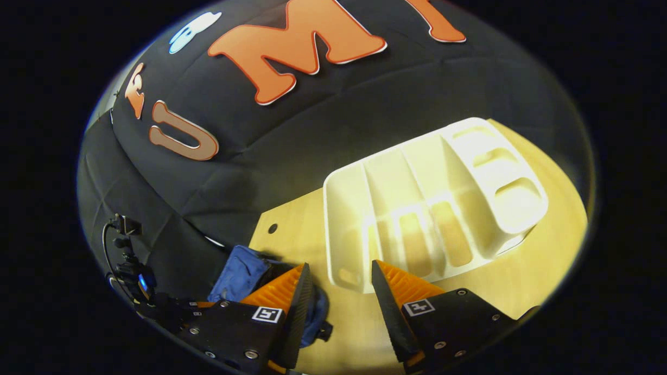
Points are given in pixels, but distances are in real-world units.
The distance separating the spot at pixel (287, 228) and the spot at pixel (310, 252) is roughly 0.18 meters.
Relative to the camera, the spot at pixel (341, 264) sits at a depth of 0.28 meters.
The depth of the spot at pixel (203, 145) is 0.45 meters.
Checking the spot at pixel (423, 286) against the spot at pixel (287, 228), the one with less depth is the spot at pixel (423, 286).
The depth offset of the spot at pixel (310, 252) relative to the spot at pixel (392, 94) is 0.09 meters.
From the lens, the spot at pixel (343, 298) is about 0.31 meters away.
Measured in 3D, the distance from the spot at pixel (423, 286) to the spot at pixel (203, 145) is 0.66 meters.
